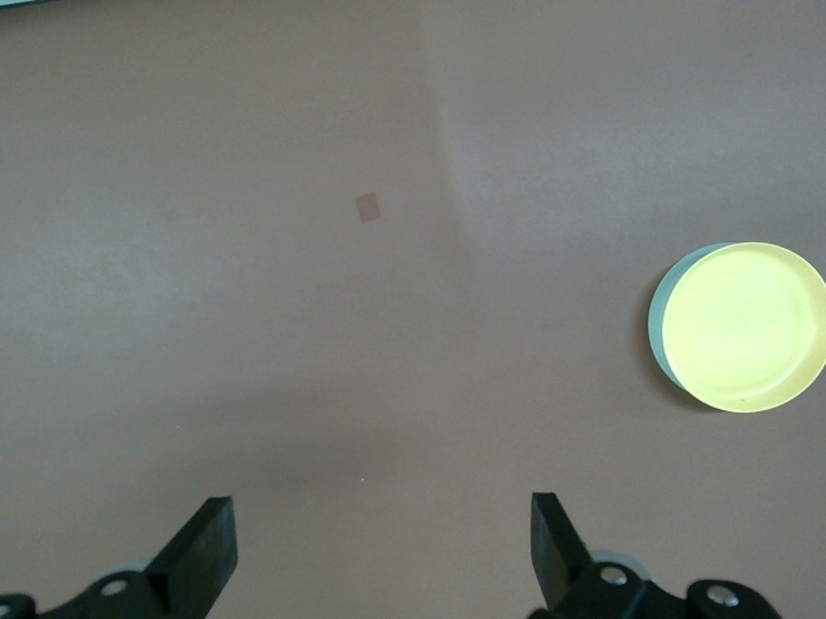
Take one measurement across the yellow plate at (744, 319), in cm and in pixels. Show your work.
Actual size ≈ 18.9 cm
Edge pixels: (744, 243), (744, 412)
Apparent size = 412 - 243 = 169 px
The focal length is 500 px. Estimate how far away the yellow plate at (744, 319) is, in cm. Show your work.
Depth = focal length * actual size / apparent size = 500 * 18.9 / 169 = 55.9 cm
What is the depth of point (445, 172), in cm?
56.2
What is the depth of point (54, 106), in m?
0.565
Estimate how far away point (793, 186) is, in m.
0.556
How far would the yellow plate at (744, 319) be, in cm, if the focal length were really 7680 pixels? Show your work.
Depth = focal length * actual size / apparent size = 7680 * 18.9 / 169 = 858.9 cm
